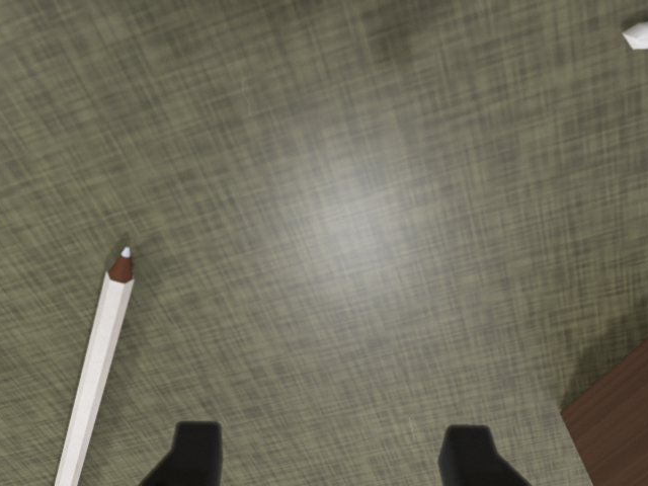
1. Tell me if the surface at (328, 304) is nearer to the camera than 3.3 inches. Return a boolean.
false
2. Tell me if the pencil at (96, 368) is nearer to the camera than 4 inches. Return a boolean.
false
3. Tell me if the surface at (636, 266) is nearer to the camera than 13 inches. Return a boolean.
true
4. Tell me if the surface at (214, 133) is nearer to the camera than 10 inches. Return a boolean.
true
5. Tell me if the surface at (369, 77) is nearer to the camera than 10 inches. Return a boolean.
true
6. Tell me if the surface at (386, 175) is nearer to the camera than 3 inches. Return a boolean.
false
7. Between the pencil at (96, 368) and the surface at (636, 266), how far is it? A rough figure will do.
Around 7 inches.
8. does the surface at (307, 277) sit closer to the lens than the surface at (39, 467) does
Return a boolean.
true
